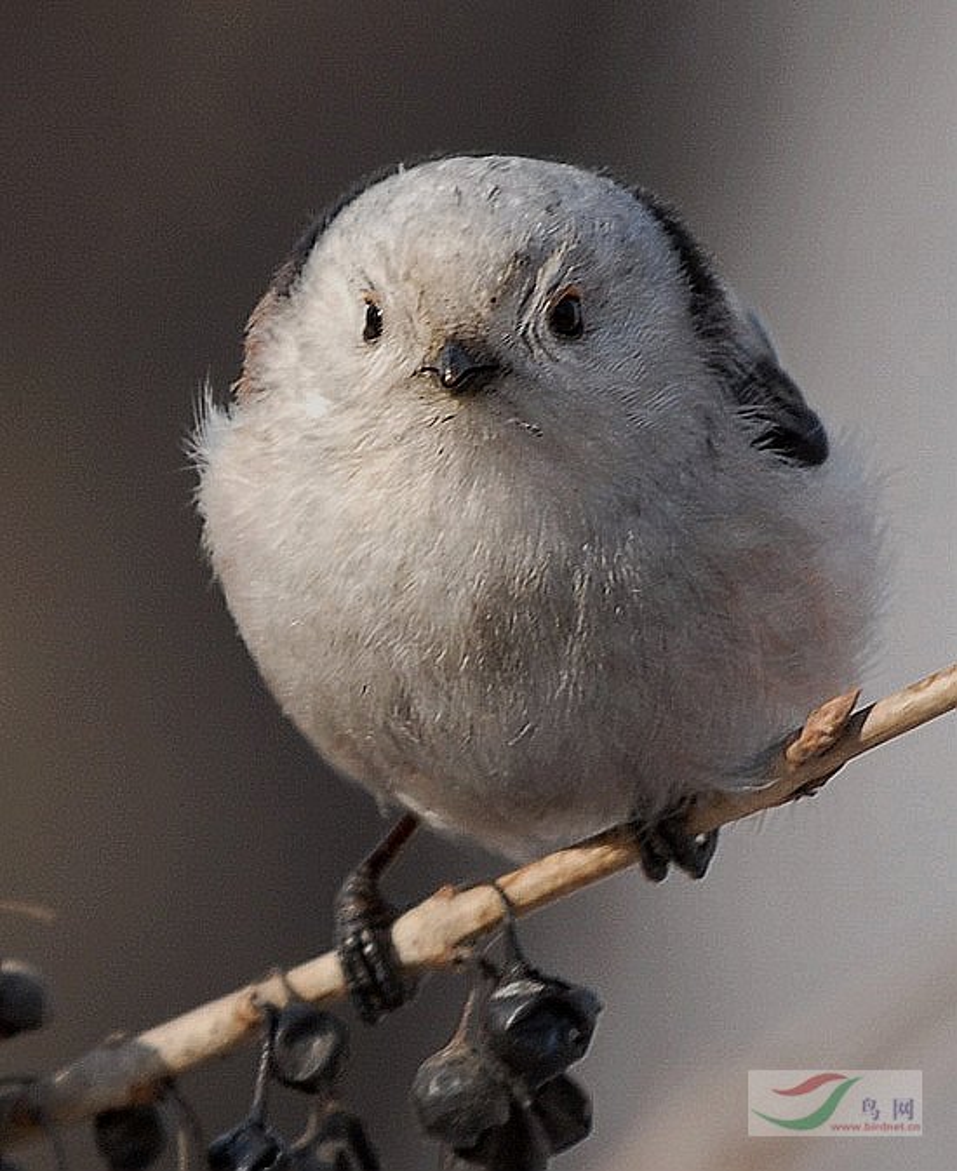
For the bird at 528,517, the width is 5cm.
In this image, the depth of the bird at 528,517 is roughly 20cm.
